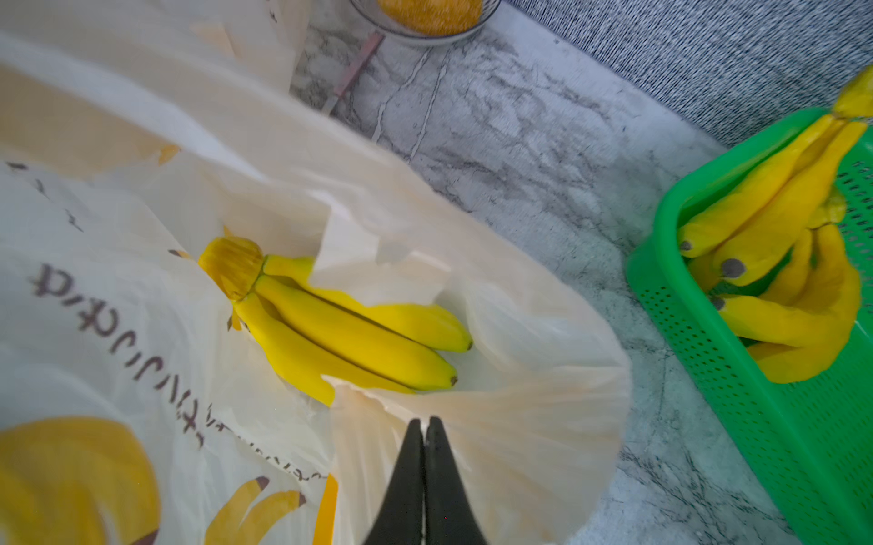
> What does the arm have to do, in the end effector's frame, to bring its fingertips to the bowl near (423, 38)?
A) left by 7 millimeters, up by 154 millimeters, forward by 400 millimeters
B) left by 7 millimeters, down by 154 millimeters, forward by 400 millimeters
A
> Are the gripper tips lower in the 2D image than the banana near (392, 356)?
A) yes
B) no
A
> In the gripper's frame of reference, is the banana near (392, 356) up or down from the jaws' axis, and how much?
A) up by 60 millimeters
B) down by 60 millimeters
B
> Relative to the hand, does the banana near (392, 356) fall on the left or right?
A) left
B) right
A
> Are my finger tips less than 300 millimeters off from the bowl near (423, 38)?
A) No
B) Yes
A
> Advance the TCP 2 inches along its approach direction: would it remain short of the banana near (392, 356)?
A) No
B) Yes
B
